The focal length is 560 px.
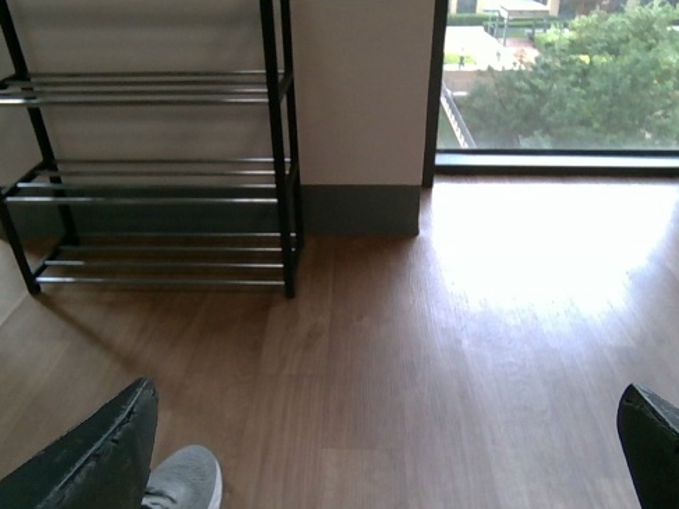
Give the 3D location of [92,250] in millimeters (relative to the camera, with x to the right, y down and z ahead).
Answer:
(-511, -8, 1150)

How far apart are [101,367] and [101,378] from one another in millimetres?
27

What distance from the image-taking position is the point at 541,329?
0.91 m

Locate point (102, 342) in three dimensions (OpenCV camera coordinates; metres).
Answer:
(-0.383, 0.142, 0.893)

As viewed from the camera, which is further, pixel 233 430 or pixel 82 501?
pixel 233 430

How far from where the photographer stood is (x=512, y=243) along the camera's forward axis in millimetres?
1172

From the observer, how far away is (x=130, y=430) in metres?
0.08

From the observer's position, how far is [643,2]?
1382 millimetres

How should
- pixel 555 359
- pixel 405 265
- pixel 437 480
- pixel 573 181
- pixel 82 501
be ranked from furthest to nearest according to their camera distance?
pixel 573 181 → pixel 405 265 → pixel 555 359 → pixel 437 480 → pixel 82 501

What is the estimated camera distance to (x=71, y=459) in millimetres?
74

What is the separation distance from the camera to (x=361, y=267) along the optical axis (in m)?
1.10

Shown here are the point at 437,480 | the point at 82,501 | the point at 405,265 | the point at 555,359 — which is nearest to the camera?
the point at 82,501

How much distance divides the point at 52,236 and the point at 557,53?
1.31m

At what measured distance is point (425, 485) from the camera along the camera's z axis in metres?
0.66

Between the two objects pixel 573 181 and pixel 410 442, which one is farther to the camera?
pixel 573 181

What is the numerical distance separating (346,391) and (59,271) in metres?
0.66

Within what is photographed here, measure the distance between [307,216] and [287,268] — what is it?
0.771 feet

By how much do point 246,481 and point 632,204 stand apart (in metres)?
1.14

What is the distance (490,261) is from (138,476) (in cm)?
107.4

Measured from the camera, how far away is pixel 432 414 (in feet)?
2.46

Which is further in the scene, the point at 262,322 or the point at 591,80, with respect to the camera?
the point at 591,80

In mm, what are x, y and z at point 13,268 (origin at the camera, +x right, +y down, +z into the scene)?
(-652, 28, 1106)

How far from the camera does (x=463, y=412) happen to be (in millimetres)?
753
